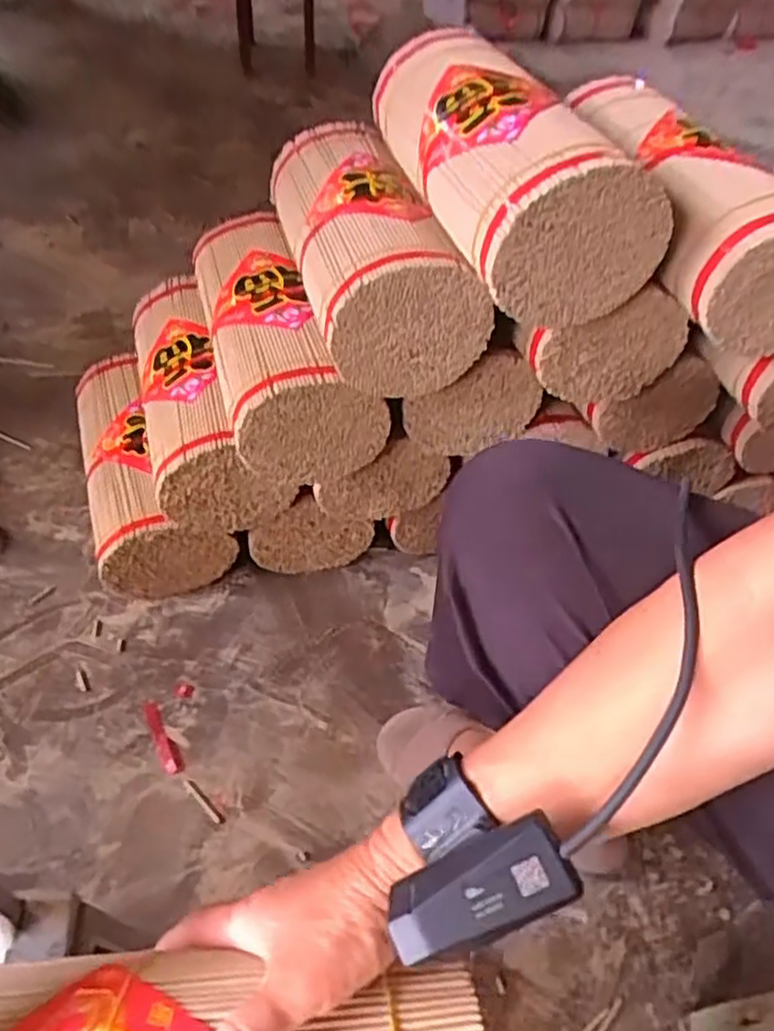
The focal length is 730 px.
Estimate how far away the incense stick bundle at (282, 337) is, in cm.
75.0
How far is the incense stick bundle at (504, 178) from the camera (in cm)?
61.2
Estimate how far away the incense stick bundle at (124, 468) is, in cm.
89.2
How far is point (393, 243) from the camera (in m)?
0.635
